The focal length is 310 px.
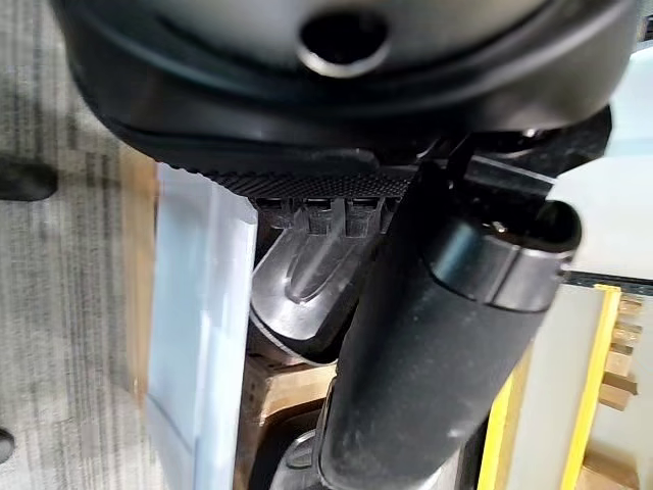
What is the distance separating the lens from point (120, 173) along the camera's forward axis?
558 millimetres

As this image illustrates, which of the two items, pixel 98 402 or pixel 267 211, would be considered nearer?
pixel 267 211

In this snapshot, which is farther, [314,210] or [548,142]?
[314,210]

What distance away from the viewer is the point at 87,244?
532 millimetres

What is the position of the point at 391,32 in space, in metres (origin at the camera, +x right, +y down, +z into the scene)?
(0.006, -0.031, 0.043)

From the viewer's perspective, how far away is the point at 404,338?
0.076 m

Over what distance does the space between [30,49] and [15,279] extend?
1.138 feet

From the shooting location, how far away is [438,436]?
8.6 cm

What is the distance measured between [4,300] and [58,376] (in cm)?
15.4

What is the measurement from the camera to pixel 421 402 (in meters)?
0.082

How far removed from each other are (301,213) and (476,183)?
93 mm

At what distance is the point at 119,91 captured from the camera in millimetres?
49

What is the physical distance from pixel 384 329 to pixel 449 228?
0.031m

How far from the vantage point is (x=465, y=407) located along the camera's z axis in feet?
0.264

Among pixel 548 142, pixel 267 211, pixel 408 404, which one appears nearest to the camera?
pixel 548 142

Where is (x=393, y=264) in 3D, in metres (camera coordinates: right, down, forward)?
(0.012, 0.002, 0.077)

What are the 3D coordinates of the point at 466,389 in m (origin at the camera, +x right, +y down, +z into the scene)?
(0.031, 0.033, 0.078)

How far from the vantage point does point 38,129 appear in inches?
18.45

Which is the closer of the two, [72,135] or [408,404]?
[408,404]

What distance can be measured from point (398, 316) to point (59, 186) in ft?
2.138

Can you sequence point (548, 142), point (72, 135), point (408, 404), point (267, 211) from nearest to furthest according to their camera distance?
1. point (548, 142)
2. point (408, 404)
3. point (267, 211)
4. point (72, 135)

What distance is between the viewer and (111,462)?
23.89 inches

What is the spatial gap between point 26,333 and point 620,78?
73.2 centimetres
